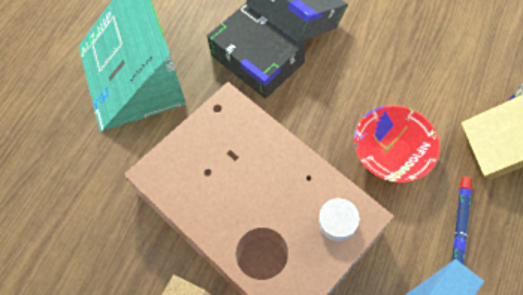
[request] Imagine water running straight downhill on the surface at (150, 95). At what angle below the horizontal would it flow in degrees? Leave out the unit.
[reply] 90
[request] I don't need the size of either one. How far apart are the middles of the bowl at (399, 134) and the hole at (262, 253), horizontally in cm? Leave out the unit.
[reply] 17
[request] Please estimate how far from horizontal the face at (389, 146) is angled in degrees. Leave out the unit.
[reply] 0
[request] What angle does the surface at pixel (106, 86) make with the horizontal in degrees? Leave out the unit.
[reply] 44
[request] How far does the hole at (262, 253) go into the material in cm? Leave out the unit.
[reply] 4
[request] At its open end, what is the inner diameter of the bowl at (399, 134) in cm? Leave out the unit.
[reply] 8
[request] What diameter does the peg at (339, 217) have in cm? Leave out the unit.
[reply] 3
